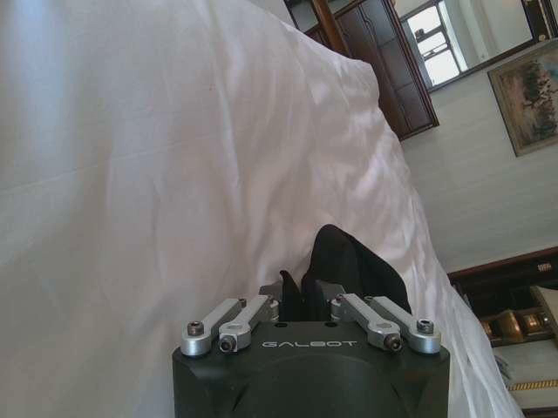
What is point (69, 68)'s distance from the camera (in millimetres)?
107

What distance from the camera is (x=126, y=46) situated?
0.129 metres

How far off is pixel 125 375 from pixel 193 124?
0.354ft

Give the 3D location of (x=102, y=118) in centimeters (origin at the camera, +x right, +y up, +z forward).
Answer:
(-6.1, 3.2, 11.6)

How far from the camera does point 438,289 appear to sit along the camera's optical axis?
3.094 feet

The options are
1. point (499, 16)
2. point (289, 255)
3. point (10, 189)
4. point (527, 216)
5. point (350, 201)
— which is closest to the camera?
point (10, 189)

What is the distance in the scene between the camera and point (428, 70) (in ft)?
9.714

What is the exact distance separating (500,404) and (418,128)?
2.193 m

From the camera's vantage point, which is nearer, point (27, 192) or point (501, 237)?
point (27, 192)

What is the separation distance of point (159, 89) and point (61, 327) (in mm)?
96

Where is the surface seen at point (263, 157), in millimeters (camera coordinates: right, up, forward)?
(-12, 38, 234)

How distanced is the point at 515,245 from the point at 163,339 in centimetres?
388.5

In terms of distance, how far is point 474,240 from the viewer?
3.357 meters

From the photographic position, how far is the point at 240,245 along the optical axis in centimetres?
19.2

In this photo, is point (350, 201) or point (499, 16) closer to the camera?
point (350, 201)

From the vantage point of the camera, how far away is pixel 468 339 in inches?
48.57

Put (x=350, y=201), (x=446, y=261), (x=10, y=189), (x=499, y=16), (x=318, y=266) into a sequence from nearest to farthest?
(x=10, y=189), (x=318, y=266), (x=350, y=201), (x=499, y=16), (x=446, y=261)

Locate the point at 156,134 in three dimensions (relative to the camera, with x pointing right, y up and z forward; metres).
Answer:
(-0.050, 0.032, 0.138)

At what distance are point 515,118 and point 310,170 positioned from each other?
3332 mm

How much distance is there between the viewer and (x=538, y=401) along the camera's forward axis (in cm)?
194.8

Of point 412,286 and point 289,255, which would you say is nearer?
point 289,255

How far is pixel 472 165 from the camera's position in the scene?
123.83 inches

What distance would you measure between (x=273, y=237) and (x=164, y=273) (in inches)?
4.27
